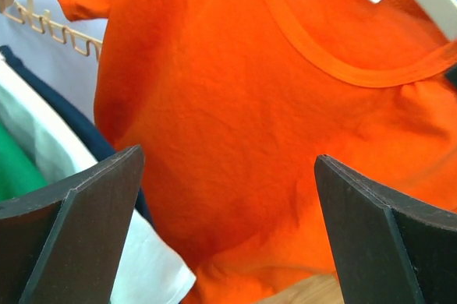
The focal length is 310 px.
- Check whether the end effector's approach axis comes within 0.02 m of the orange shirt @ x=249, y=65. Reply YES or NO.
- NO
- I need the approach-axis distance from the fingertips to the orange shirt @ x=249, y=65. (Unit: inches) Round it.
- 5 in
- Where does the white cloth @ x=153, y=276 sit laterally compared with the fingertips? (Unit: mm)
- 64 mm to the left
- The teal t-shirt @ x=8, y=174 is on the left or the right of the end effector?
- left
